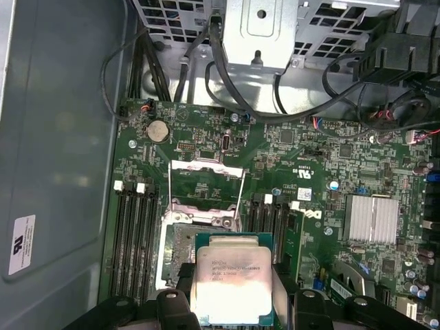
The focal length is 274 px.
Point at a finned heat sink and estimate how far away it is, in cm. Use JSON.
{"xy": [371, 218], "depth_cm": 24.9}
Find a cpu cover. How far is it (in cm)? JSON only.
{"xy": [206, 179], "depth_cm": 26.0}
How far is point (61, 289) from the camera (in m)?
0.196
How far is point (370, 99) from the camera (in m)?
0.268
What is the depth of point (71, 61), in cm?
17.0
